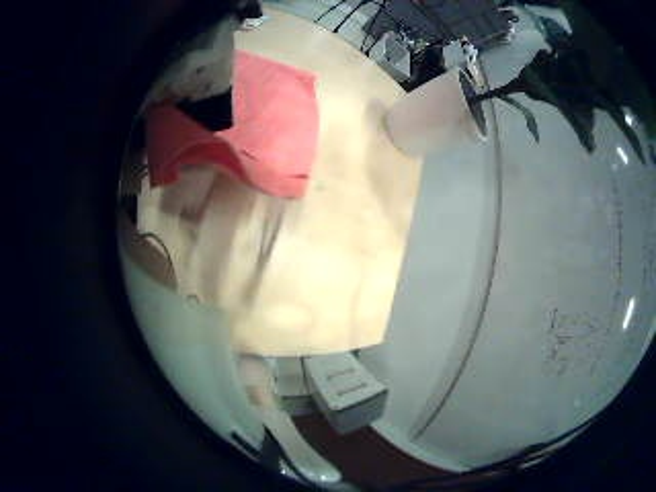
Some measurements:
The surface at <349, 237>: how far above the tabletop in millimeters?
0 millimeters
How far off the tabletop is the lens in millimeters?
288 millimeters
